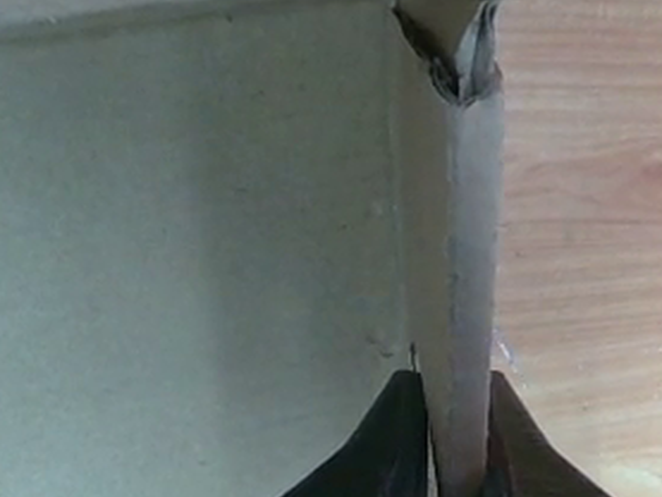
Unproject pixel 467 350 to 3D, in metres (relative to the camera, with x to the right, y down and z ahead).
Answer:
(0.017, 0.012, 0.113)

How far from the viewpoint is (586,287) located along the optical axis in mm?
165

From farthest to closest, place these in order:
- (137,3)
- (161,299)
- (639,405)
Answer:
(639,405) → (161,299) → (137,3)

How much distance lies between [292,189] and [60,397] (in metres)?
0.05

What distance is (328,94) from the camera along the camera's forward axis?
141 mm

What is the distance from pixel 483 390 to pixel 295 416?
0.06 m

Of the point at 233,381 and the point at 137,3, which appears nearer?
the point at 137,3

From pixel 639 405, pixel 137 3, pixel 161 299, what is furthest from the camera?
pixel 639 405

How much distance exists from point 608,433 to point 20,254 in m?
0.11

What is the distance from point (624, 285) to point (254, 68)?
0.256ft

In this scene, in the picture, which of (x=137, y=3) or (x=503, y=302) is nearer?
(x=137, y=3)

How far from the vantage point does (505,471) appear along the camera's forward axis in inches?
3.89

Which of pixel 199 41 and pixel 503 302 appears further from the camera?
pixel 503 302

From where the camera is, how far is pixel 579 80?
149 millimetres

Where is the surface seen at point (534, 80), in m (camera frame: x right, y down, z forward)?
(0.033, -0.027, 0.147)

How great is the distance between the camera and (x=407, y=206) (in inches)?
5.71

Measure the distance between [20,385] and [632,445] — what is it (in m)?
0.11

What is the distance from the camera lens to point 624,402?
0.582 feet

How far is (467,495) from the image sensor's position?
0.11m

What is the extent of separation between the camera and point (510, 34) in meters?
0.14

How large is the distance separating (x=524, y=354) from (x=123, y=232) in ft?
0.24

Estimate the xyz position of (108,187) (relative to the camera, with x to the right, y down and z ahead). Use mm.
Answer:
(-32, -9, 141)

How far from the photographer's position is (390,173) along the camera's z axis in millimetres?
147
